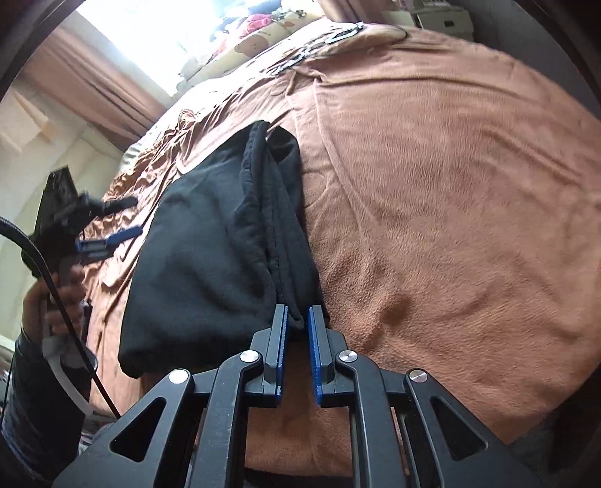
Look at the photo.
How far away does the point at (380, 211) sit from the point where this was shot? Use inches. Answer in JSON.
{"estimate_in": 7.3}
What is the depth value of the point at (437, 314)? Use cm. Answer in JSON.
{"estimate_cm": 13.3}
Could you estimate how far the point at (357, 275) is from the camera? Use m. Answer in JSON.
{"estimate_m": 0.174}
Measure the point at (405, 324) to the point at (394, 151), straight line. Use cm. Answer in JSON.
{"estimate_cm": 16.4}
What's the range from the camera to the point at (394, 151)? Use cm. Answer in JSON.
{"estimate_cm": 20.5}
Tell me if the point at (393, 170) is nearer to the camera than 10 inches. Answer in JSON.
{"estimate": true}
